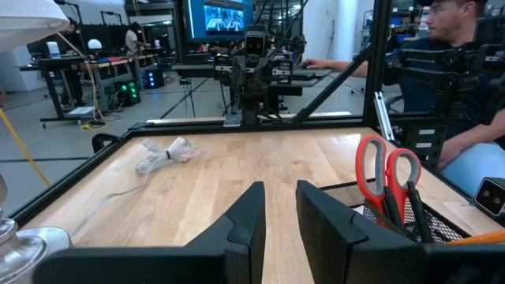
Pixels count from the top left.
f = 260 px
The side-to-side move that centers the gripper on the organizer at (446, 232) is 25.6 centimetres to the right.
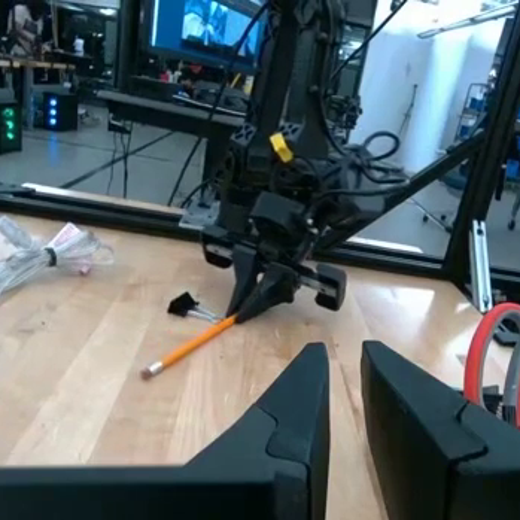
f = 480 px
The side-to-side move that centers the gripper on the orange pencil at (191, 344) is 10.8 centimetres to the left.
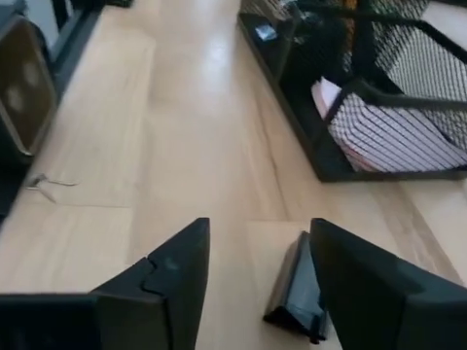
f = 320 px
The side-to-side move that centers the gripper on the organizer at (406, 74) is 12.0 centimetres to the right.
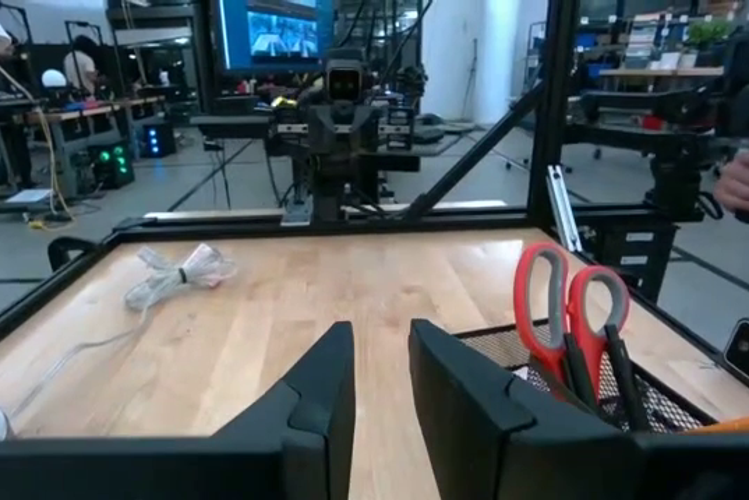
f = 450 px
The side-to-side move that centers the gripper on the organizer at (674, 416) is 25.4 centimetres to the right.
